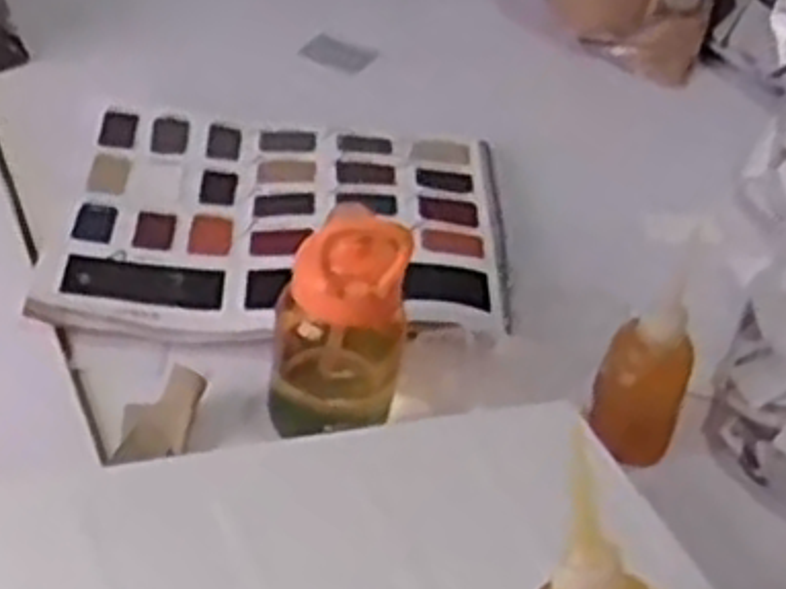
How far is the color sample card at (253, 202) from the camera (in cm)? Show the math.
Edges: (42, 257), (509, 306)
Actual size ≈ 38.9 cm
Apparent size = √((509 − 42)² + (306 − 257)²) = 470 px
Focal length ≈ 1250 px
Distance = focal length × actual size / apparent size = 1250 × 38.9 / 470 = 103.5 cm
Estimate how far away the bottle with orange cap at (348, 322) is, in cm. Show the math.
Edges: (354, 207), (331, 432)
Actual size ≈ 15.0 cm
Apparent size = √((354 − 331)² + (432 − 207)²) = 226 px
Distance = focal length × actual size / apparent size = 1250 × 15.0 / 226 = 83.0 cm
